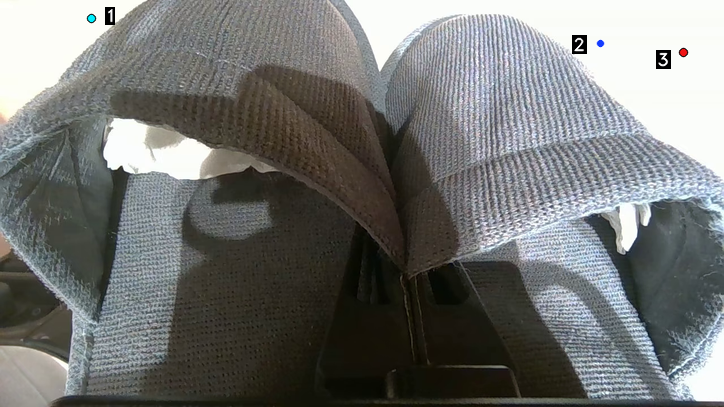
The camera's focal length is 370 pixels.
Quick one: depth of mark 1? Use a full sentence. The z-distance from the camera to mark 1 is 14.5 inches.
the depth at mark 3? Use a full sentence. Mark 3 has a depth from the camera of 14.6 inches.
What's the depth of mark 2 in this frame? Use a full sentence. The estimated depth of mark 2 from the camera is 14.6 inches.
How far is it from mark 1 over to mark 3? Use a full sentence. Measured point to point, mark 1 and mark 3 are 23.8 inches apart.
